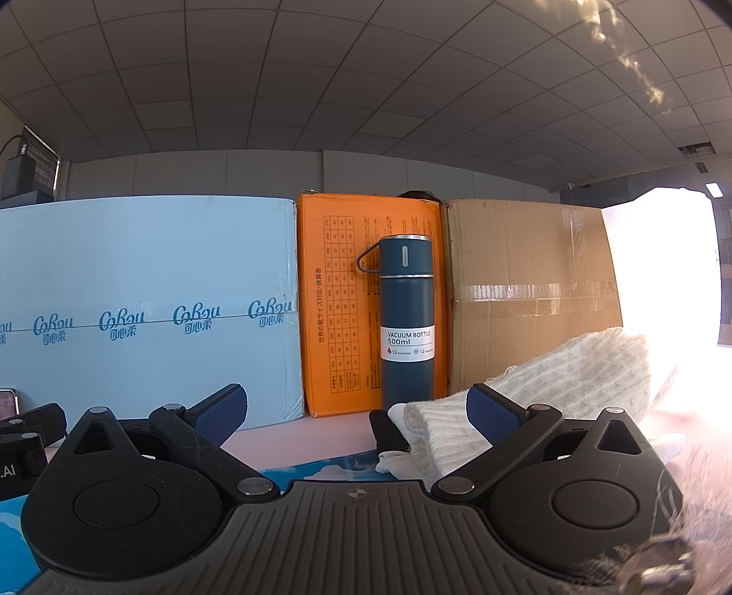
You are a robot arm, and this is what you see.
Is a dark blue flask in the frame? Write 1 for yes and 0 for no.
1

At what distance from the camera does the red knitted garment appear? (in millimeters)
I don't see a red knitted garment.

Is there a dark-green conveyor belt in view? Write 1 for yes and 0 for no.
0

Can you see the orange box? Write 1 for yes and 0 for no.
1

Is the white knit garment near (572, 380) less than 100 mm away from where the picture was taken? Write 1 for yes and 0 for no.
0

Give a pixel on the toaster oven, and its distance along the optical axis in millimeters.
This image doesn't seem to have a toaster oven in it.

